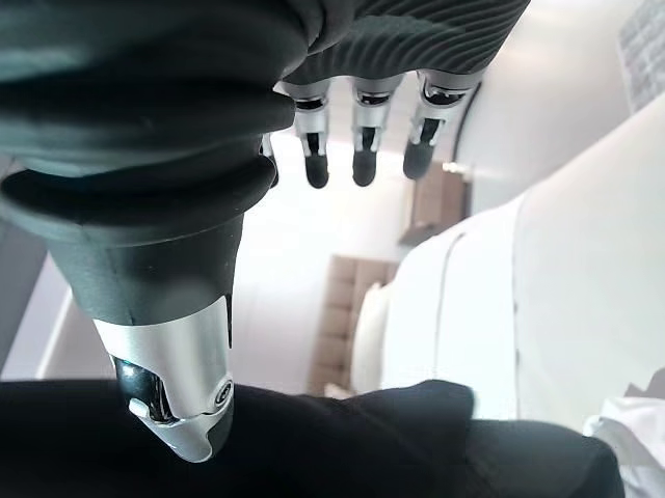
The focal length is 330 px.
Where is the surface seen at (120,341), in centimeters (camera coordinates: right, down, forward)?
(-3.8, 1.5, 6.4)

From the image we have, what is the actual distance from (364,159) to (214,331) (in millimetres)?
139

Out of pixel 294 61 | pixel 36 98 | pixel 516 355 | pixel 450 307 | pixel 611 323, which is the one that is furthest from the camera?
pixel 450 307

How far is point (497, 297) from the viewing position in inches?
26.57

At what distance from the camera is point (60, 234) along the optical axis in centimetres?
4.9

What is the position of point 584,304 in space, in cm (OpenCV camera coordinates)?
(37.2, 5.7, 46.0)

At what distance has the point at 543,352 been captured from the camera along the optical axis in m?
0.518

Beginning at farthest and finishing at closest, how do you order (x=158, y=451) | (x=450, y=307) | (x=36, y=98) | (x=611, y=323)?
1. (x=450, y=307)
2. (x=611, y=323)
3. (x=158, y=451)
4. (x=36, y=98)

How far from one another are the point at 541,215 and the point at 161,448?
686mm

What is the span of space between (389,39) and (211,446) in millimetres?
116

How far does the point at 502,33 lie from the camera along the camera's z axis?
0.282 feet

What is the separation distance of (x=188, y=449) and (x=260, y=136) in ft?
0.262

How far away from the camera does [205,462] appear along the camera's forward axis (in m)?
0.109

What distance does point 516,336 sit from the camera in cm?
59.1

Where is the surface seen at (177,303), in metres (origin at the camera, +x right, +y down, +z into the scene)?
(-0.026, 0.007, 0.062)

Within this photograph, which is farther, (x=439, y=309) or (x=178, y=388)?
(x=439, y=309)

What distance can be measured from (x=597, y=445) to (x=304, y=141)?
27.0 cm

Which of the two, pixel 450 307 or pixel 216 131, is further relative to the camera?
pixel 450 307

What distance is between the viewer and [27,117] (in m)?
0.040

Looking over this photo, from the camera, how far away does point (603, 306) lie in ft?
1.413

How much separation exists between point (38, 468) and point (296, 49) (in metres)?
0.154

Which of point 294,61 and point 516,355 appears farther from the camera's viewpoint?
point 516,355

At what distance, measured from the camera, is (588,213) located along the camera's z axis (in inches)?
19.38
